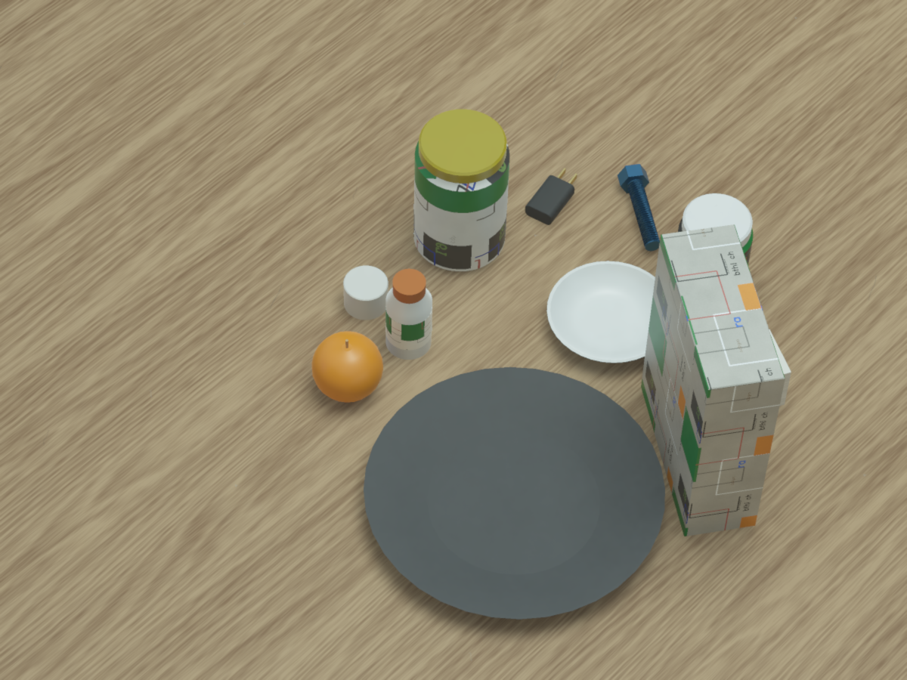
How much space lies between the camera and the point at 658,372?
2363 mm

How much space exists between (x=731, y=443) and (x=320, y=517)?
374 mm

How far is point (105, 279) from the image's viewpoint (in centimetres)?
251.4

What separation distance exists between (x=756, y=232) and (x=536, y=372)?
0.284 m

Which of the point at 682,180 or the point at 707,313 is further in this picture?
the point at 682,180

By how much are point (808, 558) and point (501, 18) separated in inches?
27.28

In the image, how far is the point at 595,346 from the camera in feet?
8.115

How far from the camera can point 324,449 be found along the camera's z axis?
2403mm

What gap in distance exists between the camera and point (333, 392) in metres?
2.403

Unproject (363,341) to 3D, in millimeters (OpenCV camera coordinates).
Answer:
(-80, 2, 2407)

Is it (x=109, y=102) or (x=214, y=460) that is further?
(x=109, y=102)

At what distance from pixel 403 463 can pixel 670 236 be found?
0.321 m

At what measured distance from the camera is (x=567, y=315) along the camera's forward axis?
249.1 centimetres

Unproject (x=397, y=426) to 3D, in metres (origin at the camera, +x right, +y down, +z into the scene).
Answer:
(-0.050, 0.077, 2.395)

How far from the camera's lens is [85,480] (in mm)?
2379

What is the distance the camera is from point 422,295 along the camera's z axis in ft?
7.897

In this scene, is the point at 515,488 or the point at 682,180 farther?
the point at 682,180
